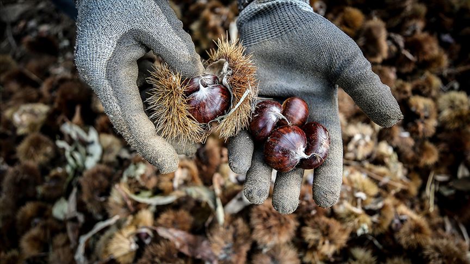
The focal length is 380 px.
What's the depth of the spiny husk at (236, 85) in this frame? The distance from the camera to the spiny husk at (236, 85) is 26.8 cm.
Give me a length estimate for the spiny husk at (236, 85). The physical length of the spiny husk at (236, 85) comes to roughly 6.5 cm.
